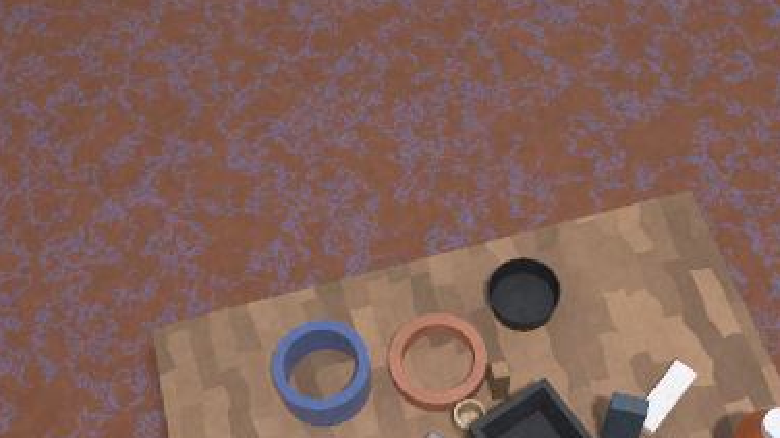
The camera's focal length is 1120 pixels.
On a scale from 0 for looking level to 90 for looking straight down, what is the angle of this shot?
59°.
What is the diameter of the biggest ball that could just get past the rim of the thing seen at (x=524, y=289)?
2.9 inches.
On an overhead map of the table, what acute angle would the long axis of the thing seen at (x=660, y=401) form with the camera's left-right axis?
50°.
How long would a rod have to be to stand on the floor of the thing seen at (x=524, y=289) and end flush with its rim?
1.0 inches.
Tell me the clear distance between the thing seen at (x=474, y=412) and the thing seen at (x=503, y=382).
0.8 inches.
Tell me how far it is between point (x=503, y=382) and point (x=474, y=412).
1.9 inches.
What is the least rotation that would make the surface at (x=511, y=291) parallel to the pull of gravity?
89°.
